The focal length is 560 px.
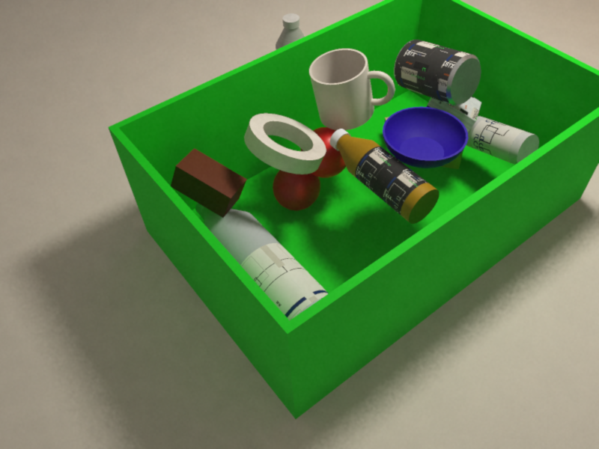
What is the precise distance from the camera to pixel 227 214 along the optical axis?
825 mm

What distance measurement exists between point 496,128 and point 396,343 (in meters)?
0.38

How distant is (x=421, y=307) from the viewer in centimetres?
76.4

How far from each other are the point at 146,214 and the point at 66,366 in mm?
241

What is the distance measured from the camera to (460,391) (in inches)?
28.92

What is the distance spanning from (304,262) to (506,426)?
0.36m

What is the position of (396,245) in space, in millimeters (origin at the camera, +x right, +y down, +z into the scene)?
(152, 32, 888)

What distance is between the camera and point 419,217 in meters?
0.76

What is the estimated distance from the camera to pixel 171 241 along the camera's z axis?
0.80m

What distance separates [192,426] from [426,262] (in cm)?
35.8

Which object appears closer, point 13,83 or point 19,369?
point 19,369

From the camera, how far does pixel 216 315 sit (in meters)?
0.80

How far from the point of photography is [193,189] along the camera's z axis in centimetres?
80.9

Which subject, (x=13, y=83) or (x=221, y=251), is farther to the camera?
(x=13, y=83)

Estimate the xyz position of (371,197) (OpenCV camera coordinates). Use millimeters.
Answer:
(122, -46, 955)

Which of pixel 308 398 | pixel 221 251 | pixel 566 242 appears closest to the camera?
pixel 221 251

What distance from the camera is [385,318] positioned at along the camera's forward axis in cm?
69.8
